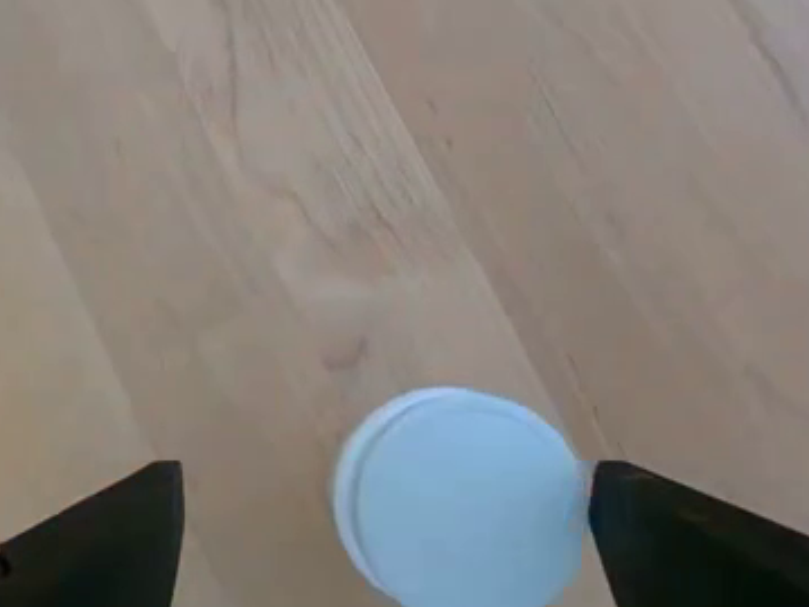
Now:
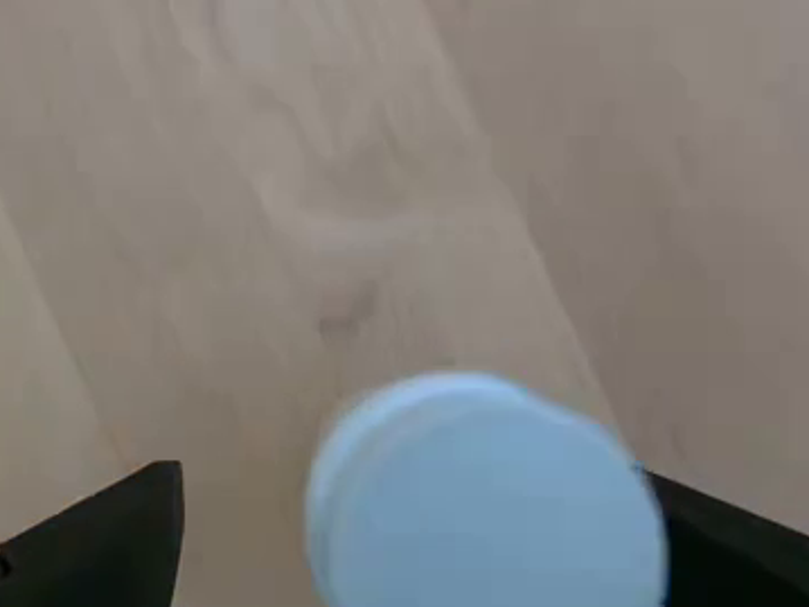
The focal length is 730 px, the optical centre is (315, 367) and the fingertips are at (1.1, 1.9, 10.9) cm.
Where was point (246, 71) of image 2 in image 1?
[261, 168]
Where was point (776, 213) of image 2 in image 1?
[695, 266]
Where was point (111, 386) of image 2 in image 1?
[160, 418]
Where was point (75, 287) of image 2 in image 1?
[128, 340]
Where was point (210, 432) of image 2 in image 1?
[242, 452]
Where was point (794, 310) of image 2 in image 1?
[715, 342]
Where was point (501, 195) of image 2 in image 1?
[468, 259]
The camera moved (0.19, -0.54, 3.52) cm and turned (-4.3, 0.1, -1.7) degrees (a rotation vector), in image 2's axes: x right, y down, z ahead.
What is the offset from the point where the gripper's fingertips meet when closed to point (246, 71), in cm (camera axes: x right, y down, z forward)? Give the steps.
In image 1: (261, 168)
Lens distortion: small
Corrected for the turn = (261, 168) rotated by (4.3, -0.1, 1.7) degrees = (265, 106)
Disparity in y = 106 - 71 = 35 px
Pixels from centre = 106 - 367 = -261 px
Depth = (focal length · move down - pixels from centre · move ahead) / disparity = (730 · (-0.54) - (-261) · 3.52) / 35 = (-394.2 - (-918.72)) / 35 = 524.52 / 35 = 15.0 cm
Right of the camera = (x - centre x) · depth / focal length = (246 - 315) · 15.0 / 730 = -1.4 cm
Down from the camera = (y - centre y) · depth / focal length = (71 - 367) · 15.0 / 730 = -6.1 cm
From the fingertips = (right, down, depth) - fingertips = (-1.4, -6.1, 15.0) - (1.1, 1.9, 10.9) = (-2.5, -8.0, 4.1) cm
If I closed now, would that point be between the fingertips? no
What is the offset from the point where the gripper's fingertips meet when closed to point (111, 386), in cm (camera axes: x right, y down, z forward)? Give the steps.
In image 1: (160, 418)
Lens distortion: small
Corrected for the turn = (160, 418) rotated by (4.3, -0.1, 1.7) degrees = (158, 359)
Disparity in x = 158 - 111 = 47 px
Pixels from centre = 158 - 315 = -157 px
Depth = (focal length · move right - pixels from centre · move ahead) / disparity = (730 · 0.19 - (-157) · 3.52) / 47 = (138.7 - (-552.64)) / 47 = 691.34 / 47 = 14.7 cm
Right of the camera = (x - centre x) · depth / focal length = (111 - 315) · 14.7 / 730 = -4.1 cm
Down from the camera = (y - centre y) · depth / focal length = (386 - 367) · 14.7 / 730 = 0.4 cm
From the fingertips = (right, down, depth) - fingertips = (-4.1, 0.4, 14.7) - (1.1, 1.9, 10.9) = (-5.2, -1.5, 3.8) cm
If I closed now, would that point be between the fingertips? no
